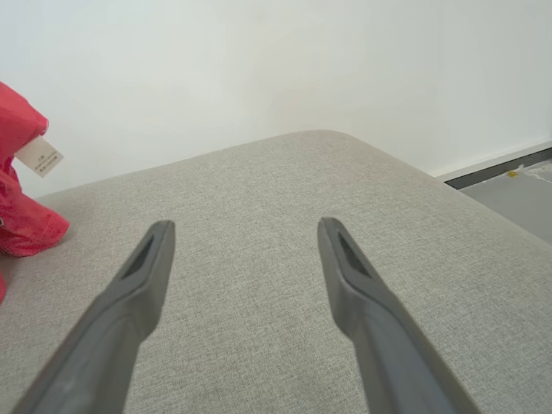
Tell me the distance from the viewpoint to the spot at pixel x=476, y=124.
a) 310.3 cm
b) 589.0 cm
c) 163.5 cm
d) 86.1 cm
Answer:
d
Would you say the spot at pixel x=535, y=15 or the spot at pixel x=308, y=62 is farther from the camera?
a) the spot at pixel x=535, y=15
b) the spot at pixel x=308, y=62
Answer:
a
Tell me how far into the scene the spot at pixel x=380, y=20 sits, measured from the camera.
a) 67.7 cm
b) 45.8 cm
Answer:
a
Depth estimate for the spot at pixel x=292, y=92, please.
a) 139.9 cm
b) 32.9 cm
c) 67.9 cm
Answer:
c
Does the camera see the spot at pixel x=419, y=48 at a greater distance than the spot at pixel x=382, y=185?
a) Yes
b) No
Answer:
a
